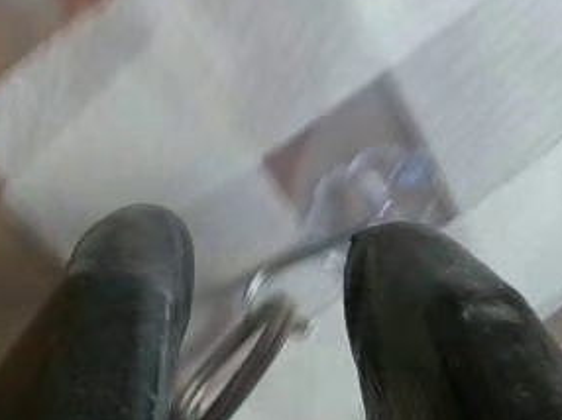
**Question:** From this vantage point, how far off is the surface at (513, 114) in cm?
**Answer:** 13.6

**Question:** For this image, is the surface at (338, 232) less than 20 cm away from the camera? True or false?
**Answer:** True.

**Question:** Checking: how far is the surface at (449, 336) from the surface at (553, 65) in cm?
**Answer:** 7.8

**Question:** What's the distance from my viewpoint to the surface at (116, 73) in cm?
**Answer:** 10.8

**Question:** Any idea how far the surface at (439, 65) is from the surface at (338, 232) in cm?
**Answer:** 3.1

